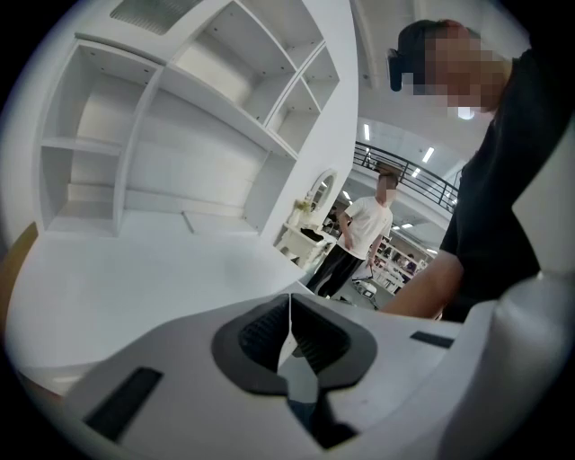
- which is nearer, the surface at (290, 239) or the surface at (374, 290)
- the surface at (290, 239)
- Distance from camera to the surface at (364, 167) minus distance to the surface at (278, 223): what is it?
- 2.24 m
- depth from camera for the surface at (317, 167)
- 1.38 m
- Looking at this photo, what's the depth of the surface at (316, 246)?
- 1.31 m
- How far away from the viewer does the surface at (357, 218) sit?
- 1.29 m
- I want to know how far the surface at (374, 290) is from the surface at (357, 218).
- 2.17 m
